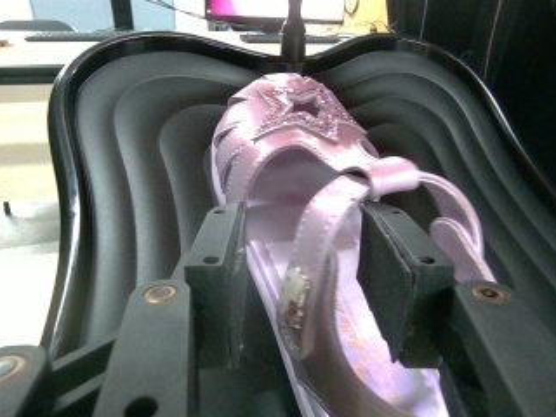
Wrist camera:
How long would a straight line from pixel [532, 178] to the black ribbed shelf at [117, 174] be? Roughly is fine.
23 cm
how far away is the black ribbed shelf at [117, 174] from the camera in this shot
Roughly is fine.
19 cm
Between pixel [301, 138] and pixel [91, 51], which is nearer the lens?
pixel [301, 138]
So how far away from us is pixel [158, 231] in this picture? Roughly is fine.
18 cm
